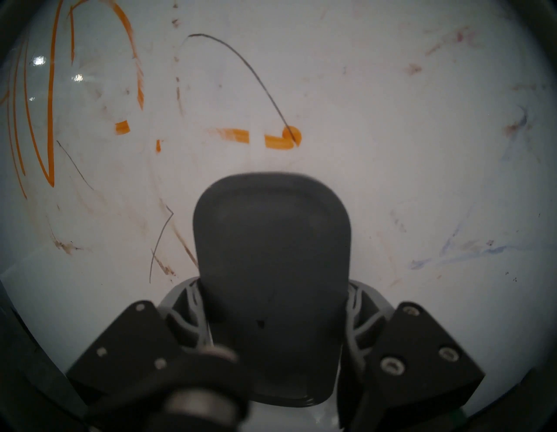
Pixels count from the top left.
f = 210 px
- Estimate how far from the lens the point at (81, 316) is.
- 15.3 cm
- How far is the dark grey eraser at (271, 241) located from the point at (108, 74)?
- 10.4 cm
- Give the depth of the dark grey eraser at (271, 241) relative to the camera.
- 7.9 cm
